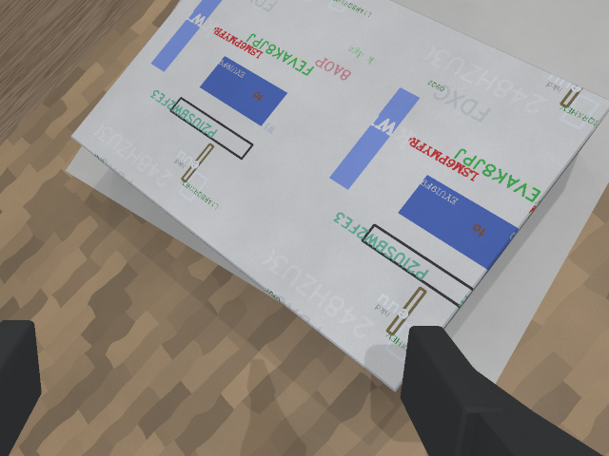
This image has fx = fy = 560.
Prompt: Lining up with the box at <342, 155> — what's the left/right and up/down move for the gripper? (in metres)
Response: Right by 0.054 m and up by 0.006 m

Prompt: the move, not forward, that aims the claw at the spot at pixel <195, 426>? (in metres)
Response: Left by 0.015 m and down by 0.134 m

Prompt: How far does the camera sit from the box at <342, 155>? (in metres)
Response: 0.254 m

